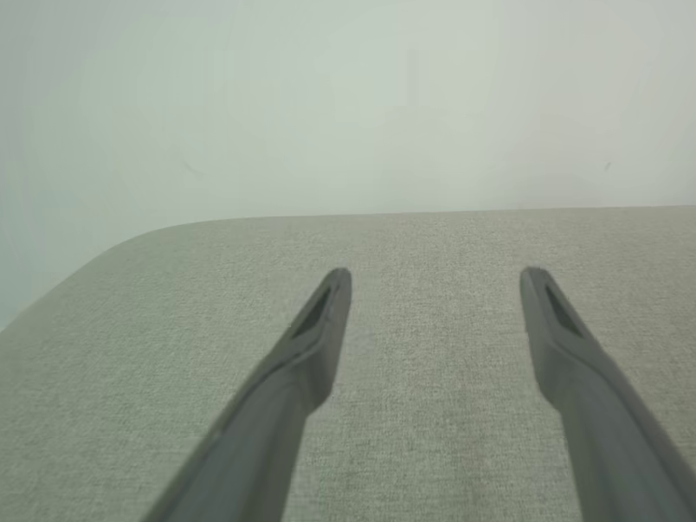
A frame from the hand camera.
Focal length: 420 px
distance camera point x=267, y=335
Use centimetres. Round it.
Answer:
29 cm
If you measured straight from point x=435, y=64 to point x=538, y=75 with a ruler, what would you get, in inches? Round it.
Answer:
5 in
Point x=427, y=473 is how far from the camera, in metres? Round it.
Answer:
0.19 m
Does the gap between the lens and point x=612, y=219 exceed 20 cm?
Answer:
yes
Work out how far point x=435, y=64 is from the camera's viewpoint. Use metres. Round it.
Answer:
0.53 m
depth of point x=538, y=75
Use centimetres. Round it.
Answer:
51 cm
